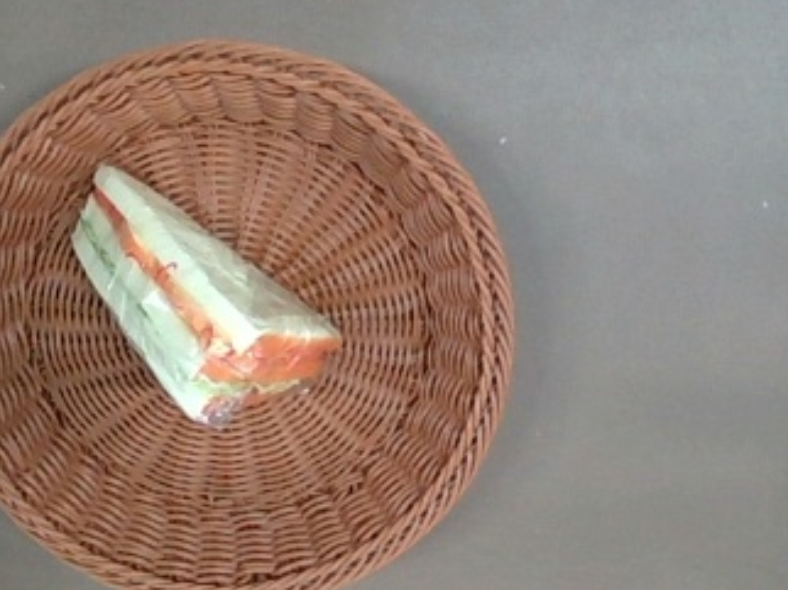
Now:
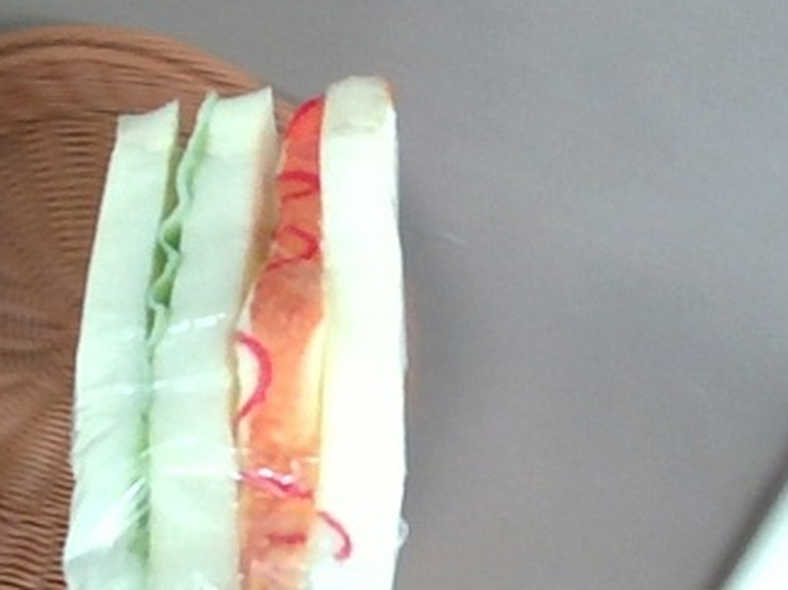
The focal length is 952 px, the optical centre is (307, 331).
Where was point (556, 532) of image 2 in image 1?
[683, 381]
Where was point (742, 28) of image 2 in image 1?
out of view
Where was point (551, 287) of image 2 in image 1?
[607, 157]
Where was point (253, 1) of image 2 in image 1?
out of view
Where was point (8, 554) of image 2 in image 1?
[197, 552]
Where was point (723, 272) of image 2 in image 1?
[758, 93]
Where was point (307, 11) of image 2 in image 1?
out of view
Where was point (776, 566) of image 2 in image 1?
out of view
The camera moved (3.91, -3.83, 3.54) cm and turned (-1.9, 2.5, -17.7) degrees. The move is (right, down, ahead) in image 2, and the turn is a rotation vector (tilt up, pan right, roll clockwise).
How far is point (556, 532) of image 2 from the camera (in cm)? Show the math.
Match in image 1: (683, 381)
Lens distortion: small
Without the rotation = (683, 381) rotated by (1.9, -2.5, 17.7) degrees = (608, 453)
Parallax in y = 453 - 532 = -79 px
Pixels from centre = 453 - 331 = 122 px
Depth = (focal length * move down - pixels from centre * move ahead) / parallax = (952 * (-3.83) - 122 * 3.54) / (-79) = (-3646.16 - 431.88) / (-79) = -4078.04 / (-79) = 51.6 cm
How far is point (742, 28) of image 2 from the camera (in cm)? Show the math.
Match in image 1: out of view, so can't triangulate
Estimated depth ≈ 43.7 cm
